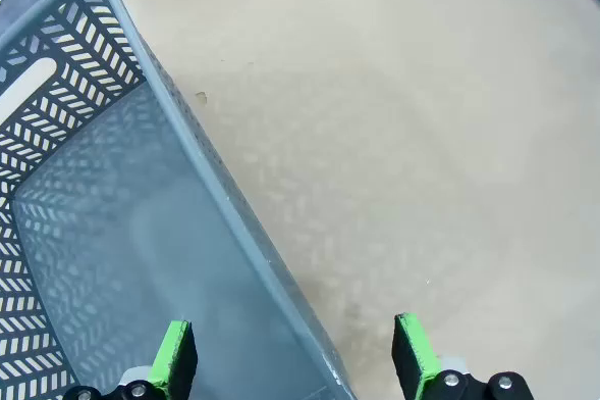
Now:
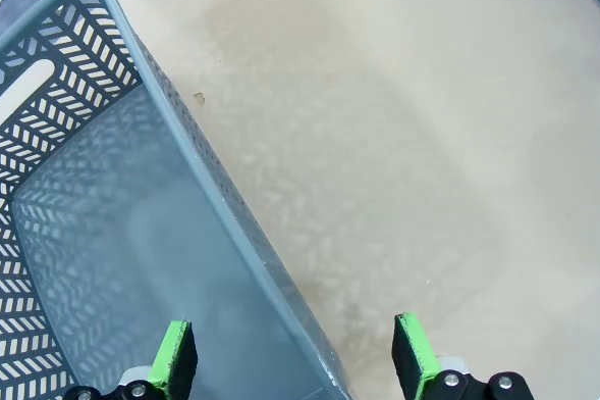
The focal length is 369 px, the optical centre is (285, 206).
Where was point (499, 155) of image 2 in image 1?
[501, 155]
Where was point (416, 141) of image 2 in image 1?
[418, 141]
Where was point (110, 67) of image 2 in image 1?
[112, 66]
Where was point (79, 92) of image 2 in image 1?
[81, 90]
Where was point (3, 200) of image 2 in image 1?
[4, 199]
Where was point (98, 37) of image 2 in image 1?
[100, 35]
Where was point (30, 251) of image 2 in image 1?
[30, 250]
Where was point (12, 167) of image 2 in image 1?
[13, 166]
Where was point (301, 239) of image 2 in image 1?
[303, 238]
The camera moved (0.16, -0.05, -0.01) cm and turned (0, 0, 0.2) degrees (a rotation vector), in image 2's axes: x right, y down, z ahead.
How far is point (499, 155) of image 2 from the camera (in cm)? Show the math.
Same point in image 1: (501, 155)
Lens distortion: too large to triangulate
Depth ≈ 24.4 cm
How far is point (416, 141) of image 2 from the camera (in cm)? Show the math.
Same point in image 1: (418, 141)
Lens distortion: too large to triangulate
Depth ≈ 25.4 cm
